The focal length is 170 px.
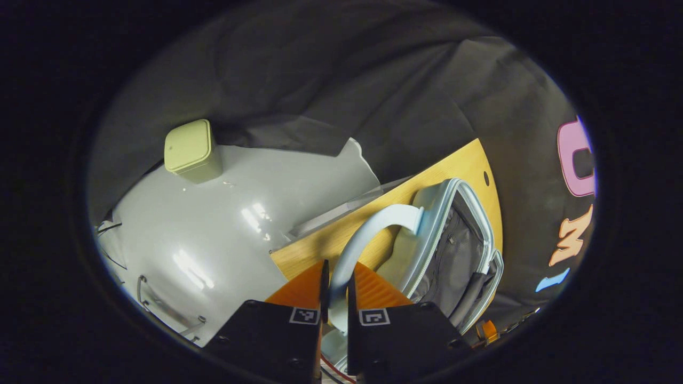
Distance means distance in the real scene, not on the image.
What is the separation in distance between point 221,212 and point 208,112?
50.7 cm

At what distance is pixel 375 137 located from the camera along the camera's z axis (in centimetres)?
91.1

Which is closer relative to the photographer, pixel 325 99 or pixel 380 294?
pixel 380 294

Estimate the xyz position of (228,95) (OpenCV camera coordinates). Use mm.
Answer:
(-343, -343, 345)

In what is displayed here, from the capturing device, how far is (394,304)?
76 mm

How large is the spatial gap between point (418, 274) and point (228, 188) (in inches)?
33.07

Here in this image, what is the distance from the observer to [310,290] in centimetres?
9.0

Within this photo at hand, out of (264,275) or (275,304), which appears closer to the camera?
(275,304)

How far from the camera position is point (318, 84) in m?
0.47

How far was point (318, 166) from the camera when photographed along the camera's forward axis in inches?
37.01

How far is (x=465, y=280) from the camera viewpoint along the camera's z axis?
20.6 centimetres

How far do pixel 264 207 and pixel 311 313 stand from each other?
2.596ft

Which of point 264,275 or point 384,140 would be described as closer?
point 264,275

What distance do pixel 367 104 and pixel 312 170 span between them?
0.49 meters

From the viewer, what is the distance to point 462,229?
21.7 centimetres

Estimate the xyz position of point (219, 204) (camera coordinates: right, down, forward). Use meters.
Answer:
(-0.581, 0.049, 0.656)

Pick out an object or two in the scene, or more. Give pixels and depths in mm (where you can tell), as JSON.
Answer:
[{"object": "pale green lidded bin", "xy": [191, 149]}, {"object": "grey floor", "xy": [240, 213], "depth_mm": 703}, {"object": "suitcase", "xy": [453, 250], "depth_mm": 204}]

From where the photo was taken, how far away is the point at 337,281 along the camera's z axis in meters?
0.11
